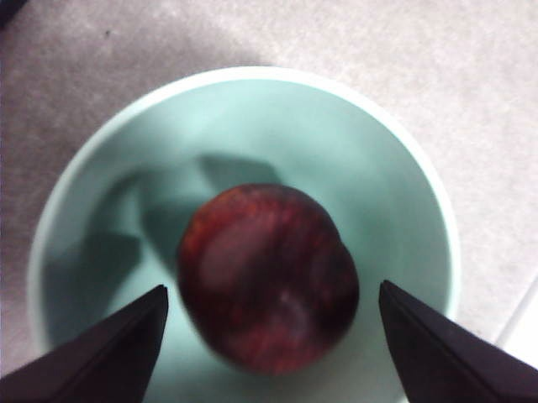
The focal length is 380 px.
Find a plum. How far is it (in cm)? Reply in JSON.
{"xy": [266, 285], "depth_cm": 10.4}
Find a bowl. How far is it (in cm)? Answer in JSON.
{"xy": [253, 75], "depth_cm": 10.5}
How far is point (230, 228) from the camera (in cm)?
10.7
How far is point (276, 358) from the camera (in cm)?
10.5
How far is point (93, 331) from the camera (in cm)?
9.2
